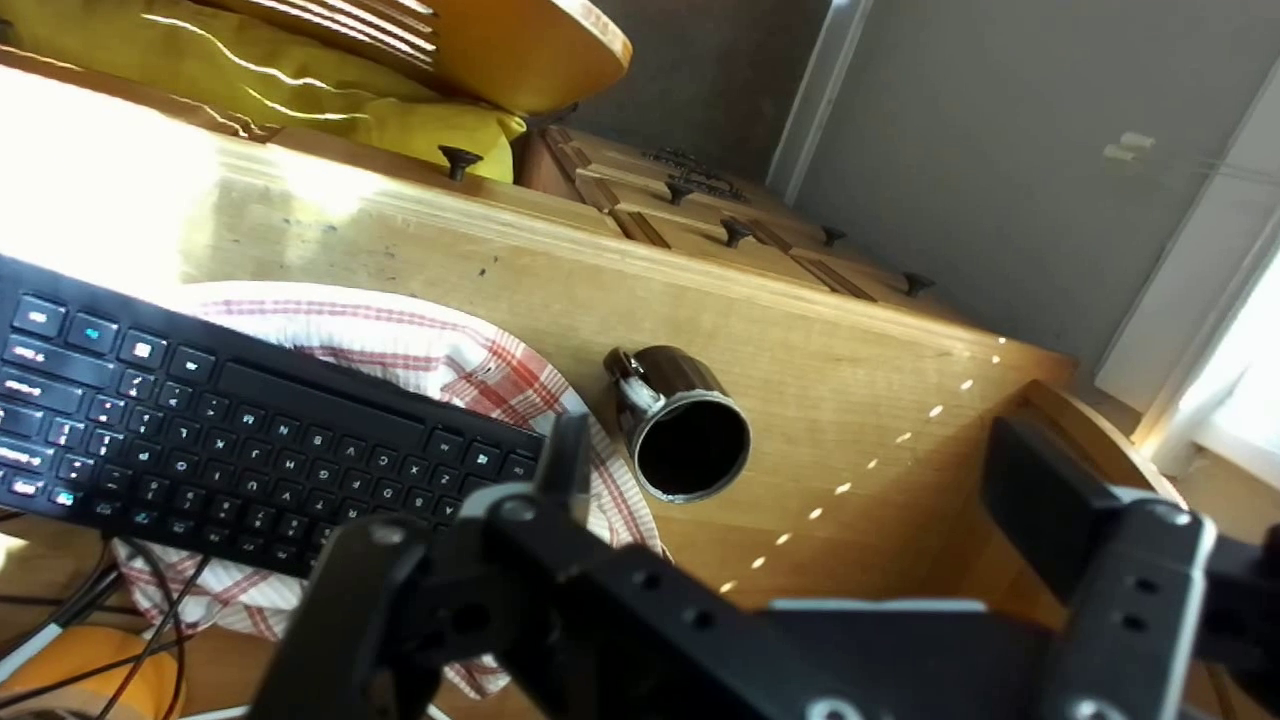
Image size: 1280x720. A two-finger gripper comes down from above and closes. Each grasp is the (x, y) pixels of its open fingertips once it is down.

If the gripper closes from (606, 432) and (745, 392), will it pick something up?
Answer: Yes

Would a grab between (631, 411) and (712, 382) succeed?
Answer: No

